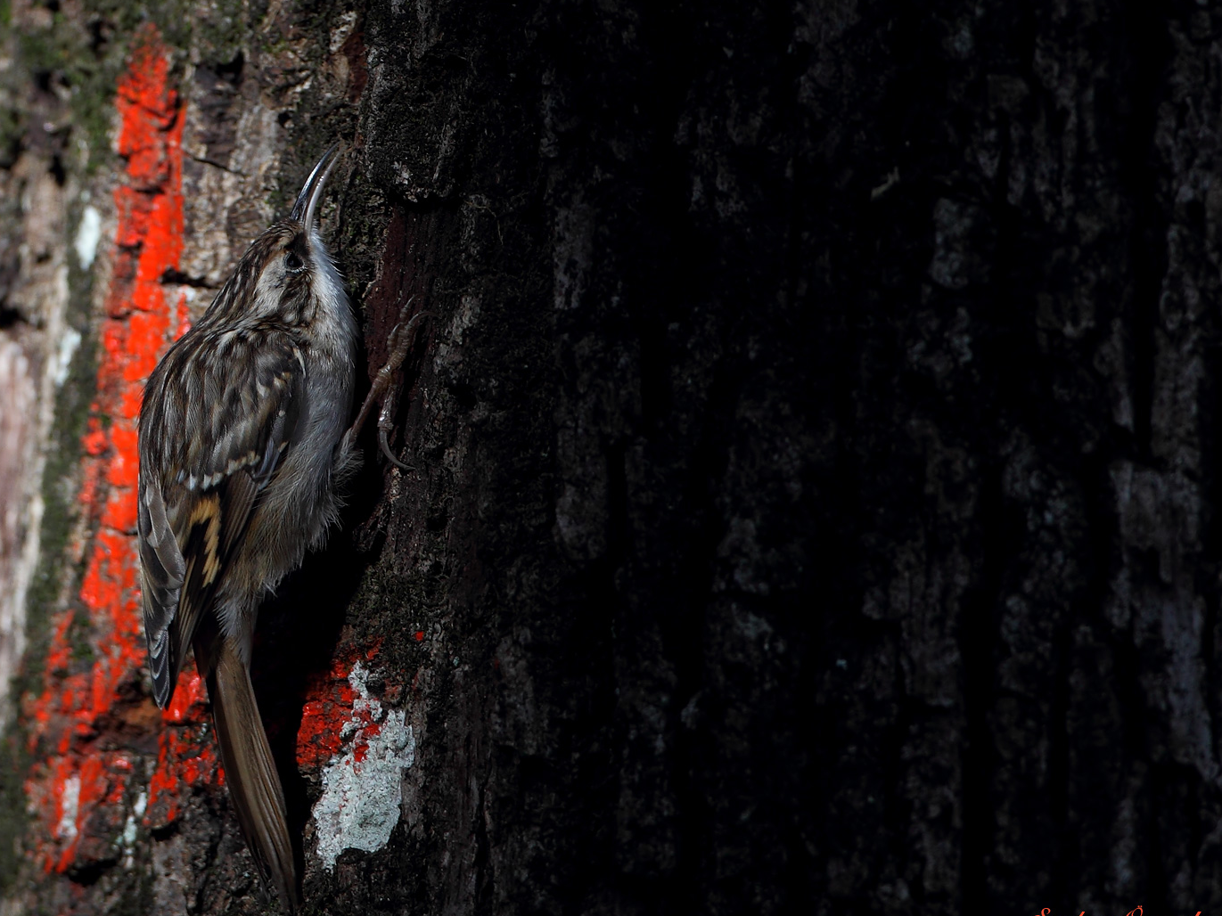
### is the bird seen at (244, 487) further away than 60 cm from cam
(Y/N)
N

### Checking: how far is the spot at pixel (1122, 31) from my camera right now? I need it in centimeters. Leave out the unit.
17.5

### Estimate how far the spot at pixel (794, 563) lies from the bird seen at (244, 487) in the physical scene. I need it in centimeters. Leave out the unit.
11.5

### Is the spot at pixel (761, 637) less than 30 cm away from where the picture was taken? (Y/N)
Y

